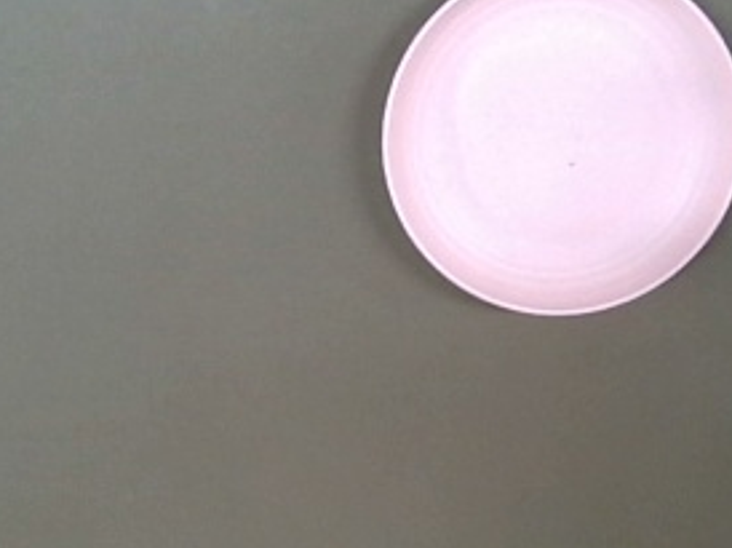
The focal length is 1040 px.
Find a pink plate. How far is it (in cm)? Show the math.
Position in the image: (565, 116)
Endpoints: (435, 264), (694, 5)
Span in the image = √((694 − 435)² + (264 − 5)²) = 366 px
Physical span ≈ 19.7 cm
Depth = focal length × physical span / span in the image = 1040 × 19.7 / 366 = 56.0 cm
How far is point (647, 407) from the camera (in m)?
0.631
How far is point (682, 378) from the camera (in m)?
0.625
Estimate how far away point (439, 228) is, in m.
0.588
